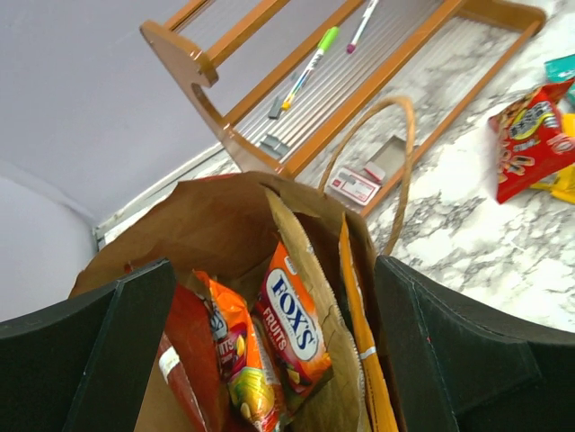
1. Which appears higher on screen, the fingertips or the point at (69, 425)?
the fingertips
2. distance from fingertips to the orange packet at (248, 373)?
around 17.6 cm
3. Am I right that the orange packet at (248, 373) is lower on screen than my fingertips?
yes
